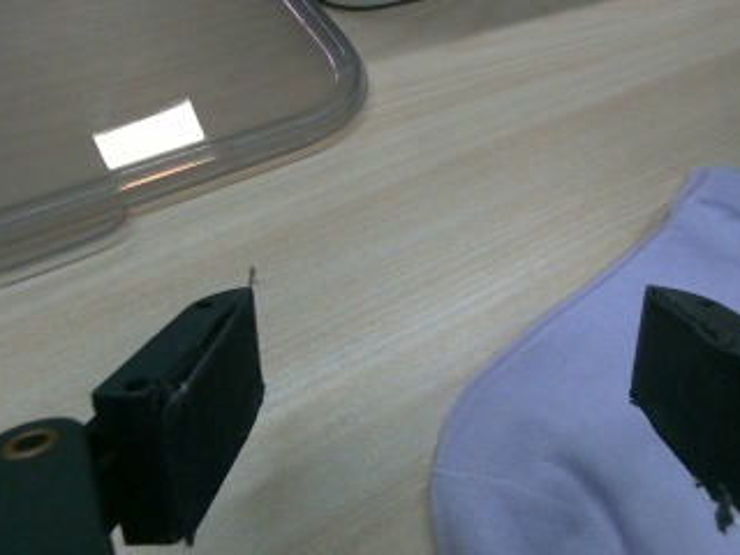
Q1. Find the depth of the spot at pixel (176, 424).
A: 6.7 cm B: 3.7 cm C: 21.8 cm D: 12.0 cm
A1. A

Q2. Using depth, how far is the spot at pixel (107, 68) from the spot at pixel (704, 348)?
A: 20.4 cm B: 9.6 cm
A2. A

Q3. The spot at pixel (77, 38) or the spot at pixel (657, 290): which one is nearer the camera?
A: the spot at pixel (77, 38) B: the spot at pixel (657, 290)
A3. B

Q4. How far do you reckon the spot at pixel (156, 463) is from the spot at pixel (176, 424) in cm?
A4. 0.5 cm

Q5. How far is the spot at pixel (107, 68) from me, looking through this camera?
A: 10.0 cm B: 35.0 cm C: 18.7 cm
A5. C

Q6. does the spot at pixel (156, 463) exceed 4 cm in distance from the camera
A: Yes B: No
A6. A

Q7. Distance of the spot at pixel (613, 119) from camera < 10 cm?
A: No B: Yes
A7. A

